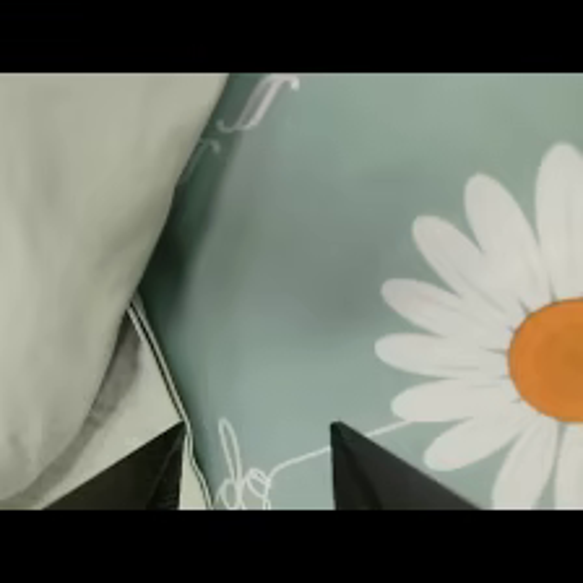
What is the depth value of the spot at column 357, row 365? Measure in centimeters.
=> Roughly 21.5cm from the viewpoint.
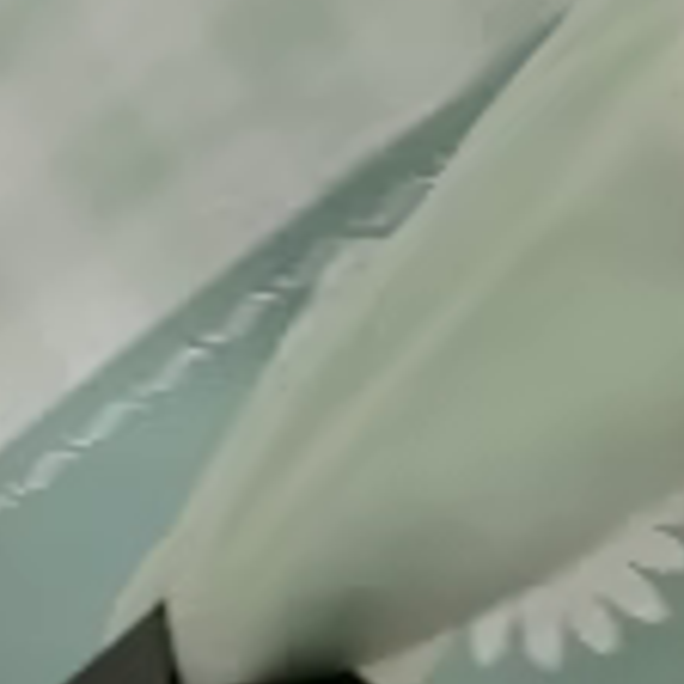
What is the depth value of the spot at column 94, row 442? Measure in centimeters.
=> Roughly 56.3cm from the viewpoint.
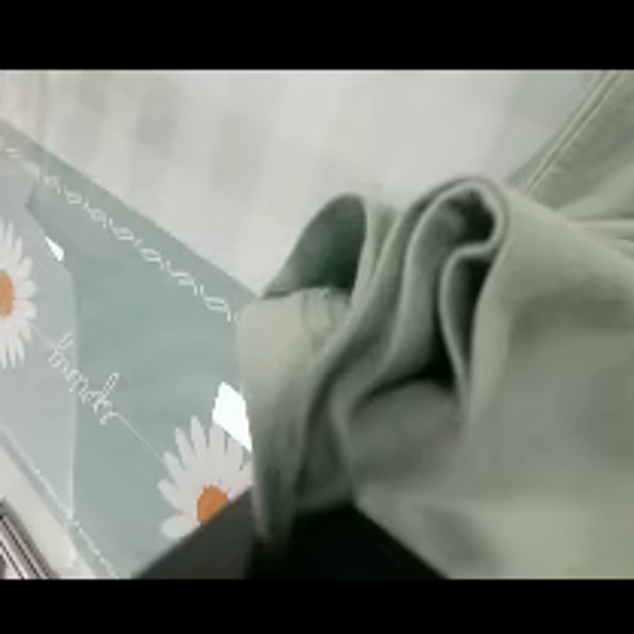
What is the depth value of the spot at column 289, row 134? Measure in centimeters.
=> Roughly 33.4cm from the viewpoint.
